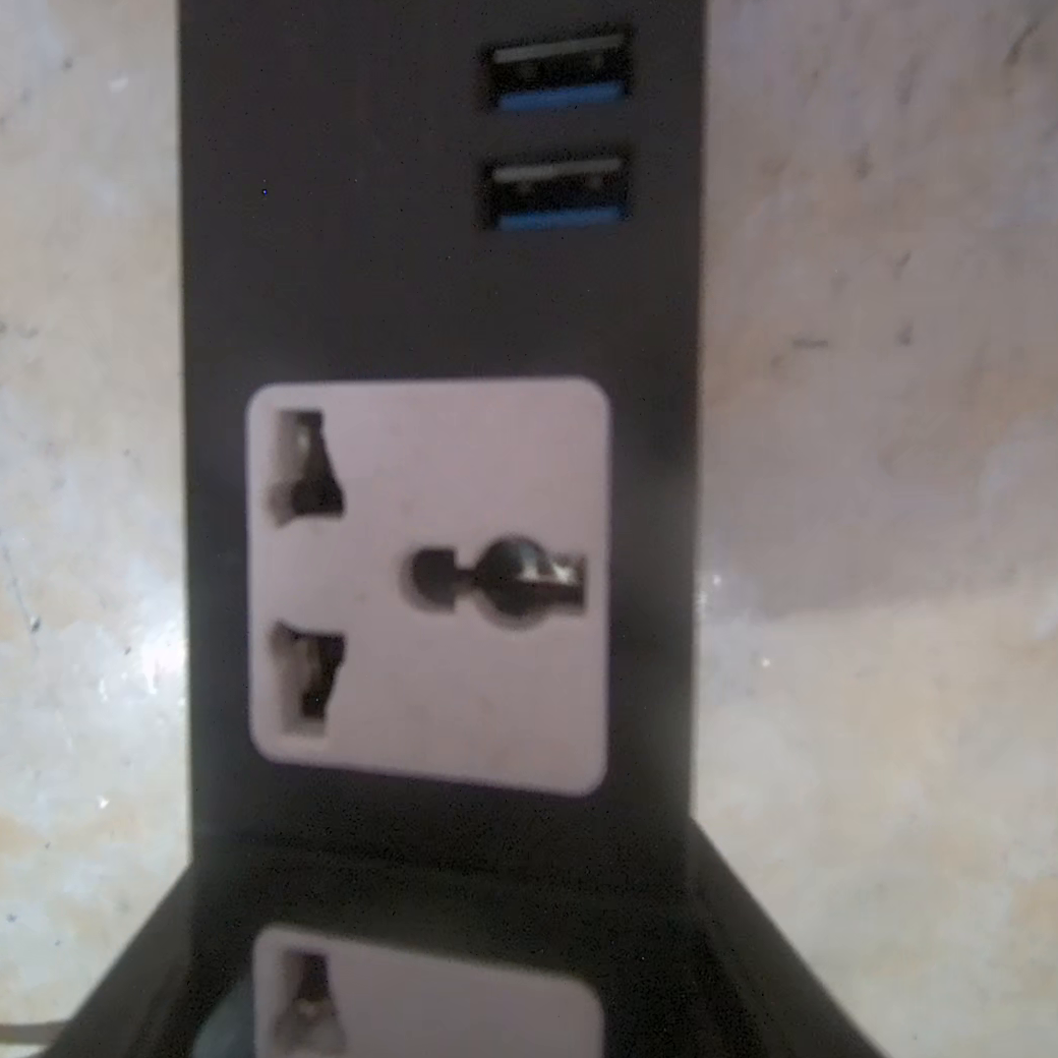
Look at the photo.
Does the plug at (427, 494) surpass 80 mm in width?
No.
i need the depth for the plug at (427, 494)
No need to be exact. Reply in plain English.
That's 63 mm.
